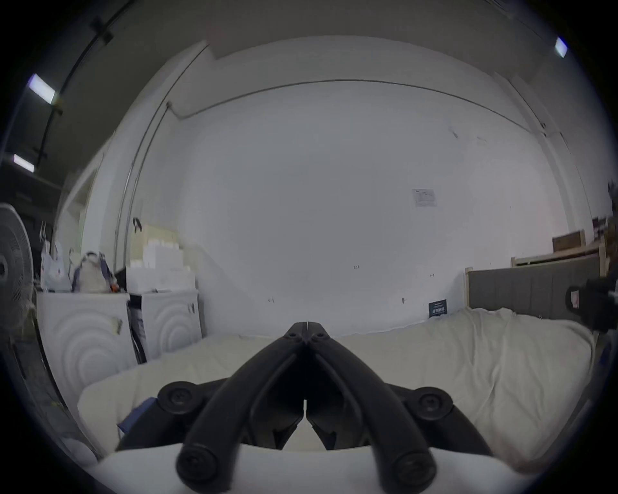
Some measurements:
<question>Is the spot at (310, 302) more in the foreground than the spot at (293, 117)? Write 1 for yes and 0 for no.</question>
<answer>1</answer>
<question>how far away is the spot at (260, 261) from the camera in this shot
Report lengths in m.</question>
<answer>1.37</answer>
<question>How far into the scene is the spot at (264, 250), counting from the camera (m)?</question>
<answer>1.38</answer>
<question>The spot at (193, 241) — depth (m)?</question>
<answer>1.46</answer>
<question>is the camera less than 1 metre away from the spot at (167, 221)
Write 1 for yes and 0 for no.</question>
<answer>0</answer>
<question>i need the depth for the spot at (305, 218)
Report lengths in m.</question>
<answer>1.38</answer>
